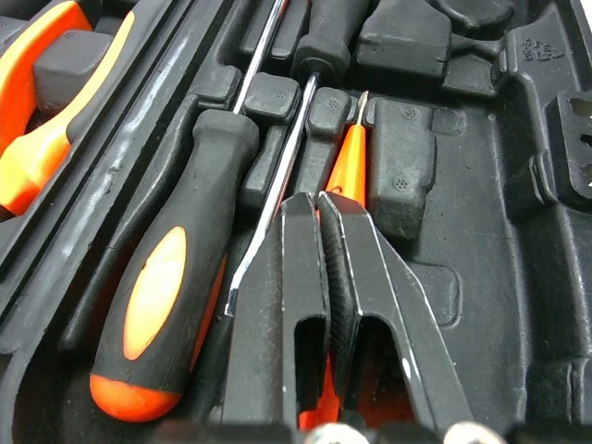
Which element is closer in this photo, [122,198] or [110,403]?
[110,403]

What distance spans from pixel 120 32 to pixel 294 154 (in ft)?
0.260

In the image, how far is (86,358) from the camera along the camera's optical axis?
0.295 feet

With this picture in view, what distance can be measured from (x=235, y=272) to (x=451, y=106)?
0.105 metres

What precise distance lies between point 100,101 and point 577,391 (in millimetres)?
149

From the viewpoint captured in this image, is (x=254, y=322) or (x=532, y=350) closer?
(x=254, y=322)

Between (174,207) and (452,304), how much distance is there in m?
0.085

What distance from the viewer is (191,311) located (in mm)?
86

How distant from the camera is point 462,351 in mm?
101

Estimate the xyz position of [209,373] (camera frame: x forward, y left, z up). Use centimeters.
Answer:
(9.0, 2.2, -3.8)

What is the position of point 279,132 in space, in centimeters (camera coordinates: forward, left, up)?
(12.0, 0.5, 2.9)

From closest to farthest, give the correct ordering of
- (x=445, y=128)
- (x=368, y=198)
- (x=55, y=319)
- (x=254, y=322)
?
(x=254, y=322) < (x=55, y=319) < (x=368, y=198) < (x=445, y=128)

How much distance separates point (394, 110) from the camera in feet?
0.392

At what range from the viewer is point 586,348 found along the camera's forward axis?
8.4 centimetres

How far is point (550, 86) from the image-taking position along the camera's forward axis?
0.402ft

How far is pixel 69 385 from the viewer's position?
8.8 cm

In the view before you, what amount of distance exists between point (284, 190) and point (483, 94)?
8.8 centimetres

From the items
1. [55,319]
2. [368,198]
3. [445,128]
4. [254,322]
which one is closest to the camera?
[254,322]

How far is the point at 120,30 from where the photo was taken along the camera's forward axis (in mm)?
131

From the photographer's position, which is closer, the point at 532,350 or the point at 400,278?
the point at 400,278

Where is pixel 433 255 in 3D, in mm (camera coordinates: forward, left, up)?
(114, -43, -11)

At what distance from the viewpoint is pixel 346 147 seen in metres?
0.116

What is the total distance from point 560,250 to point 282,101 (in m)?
0.094
